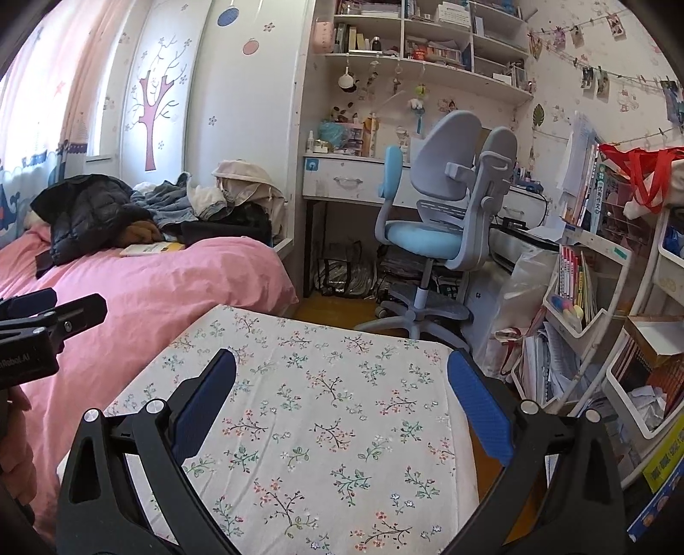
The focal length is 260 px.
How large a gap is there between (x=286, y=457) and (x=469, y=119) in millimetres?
862

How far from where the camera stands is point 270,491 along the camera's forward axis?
0.204 metres

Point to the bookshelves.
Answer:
(586,295)

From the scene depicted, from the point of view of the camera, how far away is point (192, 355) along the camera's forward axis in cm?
38.0

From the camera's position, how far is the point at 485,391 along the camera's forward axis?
0.262ft

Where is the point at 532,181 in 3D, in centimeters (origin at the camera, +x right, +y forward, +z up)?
(105.1, 109.3, 52.7)

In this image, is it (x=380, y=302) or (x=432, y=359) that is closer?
(x=432, y=359)

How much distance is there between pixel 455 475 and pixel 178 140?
1602 mm

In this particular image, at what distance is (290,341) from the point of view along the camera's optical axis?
1.489 ft

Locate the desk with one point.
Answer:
(346, 182)

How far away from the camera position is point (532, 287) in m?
0.731

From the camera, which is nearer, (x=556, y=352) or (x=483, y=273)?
(x=556, y=352)

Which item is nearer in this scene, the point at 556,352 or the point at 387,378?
the point at 387,378

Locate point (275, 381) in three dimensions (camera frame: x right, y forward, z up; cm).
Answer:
(-9.8, 36.4, -15.6)

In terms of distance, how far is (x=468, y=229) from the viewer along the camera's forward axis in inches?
27.56

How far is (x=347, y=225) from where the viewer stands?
171.1 cm

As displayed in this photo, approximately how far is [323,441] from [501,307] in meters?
0.792

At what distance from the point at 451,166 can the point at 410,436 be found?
689mm

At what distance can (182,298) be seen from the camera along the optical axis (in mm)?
479
